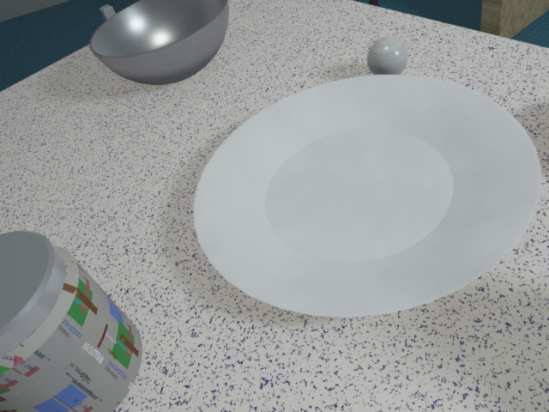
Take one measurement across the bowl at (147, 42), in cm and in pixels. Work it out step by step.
Actual size ≈ 16.4 cm
Edges: (89, 42), (222, 42)
Size in pixels = 222 − 89 = 133 px
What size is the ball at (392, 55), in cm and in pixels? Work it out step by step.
Actual size ≈ 3.8 cm
Edges: (367, 55), (407, 55)
Size in pixels = 407 − 367 = 40 px
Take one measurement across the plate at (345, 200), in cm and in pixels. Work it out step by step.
Actual size ≈ 24.7 cm
Edges: (197, 238), (536, 153)
Size in pixels = √((536 − 197)² + (238 − 153)²) = 349 px
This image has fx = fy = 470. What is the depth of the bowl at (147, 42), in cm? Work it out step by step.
Depth = focal length × actual size ÷ size in pixels = 470 × 16.4 ÷ 133 = 58.0 cm
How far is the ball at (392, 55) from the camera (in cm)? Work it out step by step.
Depth = focal length × actual size ÷ size in pixels = 470 × 3.8 ÷ 40 = 44.6 cm
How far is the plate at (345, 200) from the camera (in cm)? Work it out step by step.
Depth = focal length × actual size ÷ size in pixels = 470 × 24.7 ÷ 349 = 33.3 cm
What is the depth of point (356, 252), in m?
0.33
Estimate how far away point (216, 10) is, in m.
0.60
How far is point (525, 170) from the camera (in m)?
0.32
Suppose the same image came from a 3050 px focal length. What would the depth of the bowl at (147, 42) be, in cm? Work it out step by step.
Depth = focal length × actual size ÷ size in pixels = 3050 × 16.4 ÷ 133 = 376.1 cm
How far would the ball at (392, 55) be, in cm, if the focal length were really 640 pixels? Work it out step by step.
Depth = focal length × actual size ÷ size in pixels = 640 × 3.8 ÷ 40 = 60.8 cm
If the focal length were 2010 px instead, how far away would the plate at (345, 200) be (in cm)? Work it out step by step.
Depth = focal length × actual size ÷ size in pixels = 2010 × 24.7 ÷ 349 = 142.3 cm
